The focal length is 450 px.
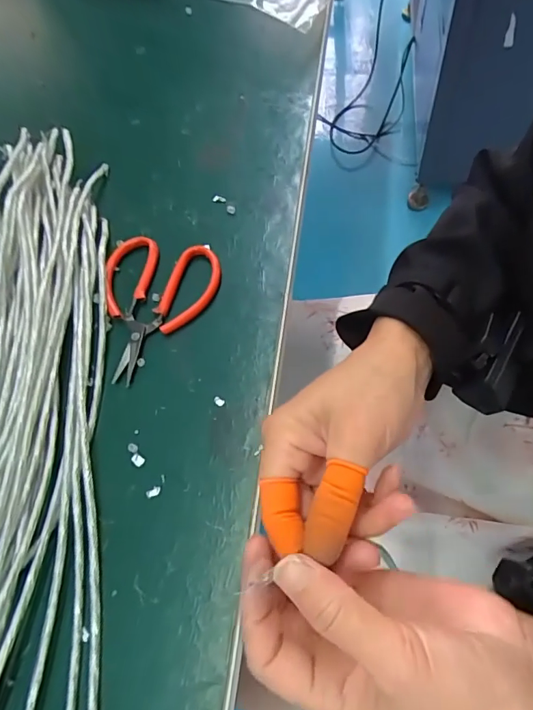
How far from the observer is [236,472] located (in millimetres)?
287

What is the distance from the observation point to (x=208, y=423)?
0.30m

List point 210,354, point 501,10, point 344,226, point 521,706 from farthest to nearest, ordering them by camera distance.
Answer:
point 344,226
point 501,10
point 210,354
point 521,706

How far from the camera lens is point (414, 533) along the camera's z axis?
1.359 feet

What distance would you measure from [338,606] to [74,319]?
0.870ft

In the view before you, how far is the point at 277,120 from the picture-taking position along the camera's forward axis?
1.283ft

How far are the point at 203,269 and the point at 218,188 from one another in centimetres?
7.4

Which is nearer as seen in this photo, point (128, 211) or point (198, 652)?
point (198, 652)

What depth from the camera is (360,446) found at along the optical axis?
0.20 meters

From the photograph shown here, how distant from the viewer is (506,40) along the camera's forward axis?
777 mm

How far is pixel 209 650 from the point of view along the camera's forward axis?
253mm

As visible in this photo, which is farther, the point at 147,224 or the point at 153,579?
the point at 147,224

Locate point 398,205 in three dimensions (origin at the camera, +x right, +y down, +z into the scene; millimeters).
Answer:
(411, -458, 1325)

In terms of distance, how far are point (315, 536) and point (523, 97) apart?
109.7 cm

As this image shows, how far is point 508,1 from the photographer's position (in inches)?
27.46

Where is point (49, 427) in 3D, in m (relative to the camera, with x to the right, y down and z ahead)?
(-0.134, 0.047, 0.307)

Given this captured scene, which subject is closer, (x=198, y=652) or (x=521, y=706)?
(x=521, y=706)

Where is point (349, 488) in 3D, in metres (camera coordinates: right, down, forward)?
(0.039, 0.060, 0.196)

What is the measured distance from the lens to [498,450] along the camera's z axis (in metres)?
0.36

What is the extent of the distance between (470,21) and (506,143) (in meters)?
0.35

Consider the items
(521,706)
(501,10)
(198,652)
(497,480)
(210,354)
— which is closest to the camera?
(521,706)

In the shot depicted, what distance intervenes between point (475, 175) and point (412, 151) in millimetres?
1150

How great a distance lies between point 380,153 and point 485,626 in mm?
1395
